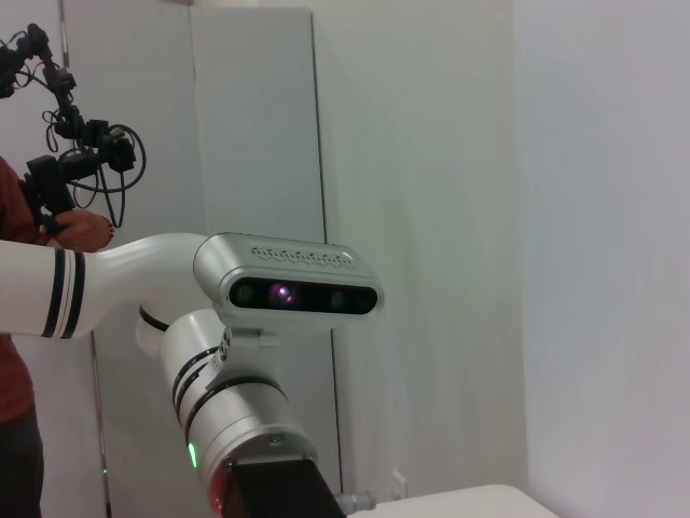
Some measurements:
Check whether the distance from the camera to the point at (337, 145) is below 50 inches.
no
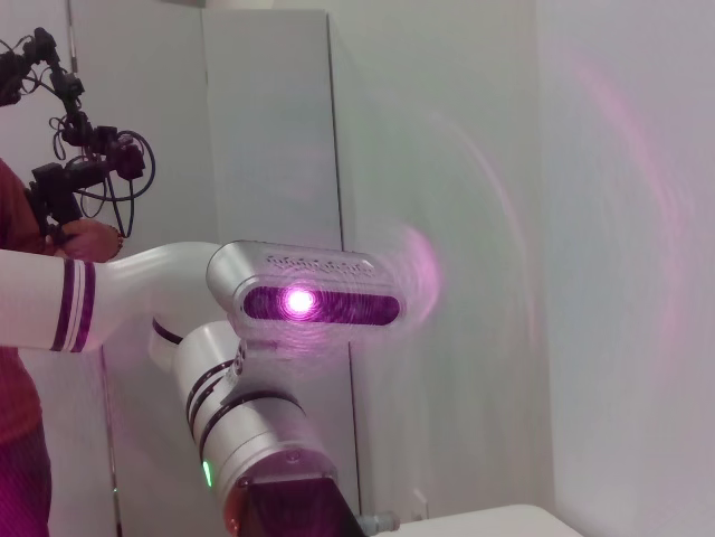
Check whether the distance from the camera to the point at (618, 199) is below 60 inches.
yes
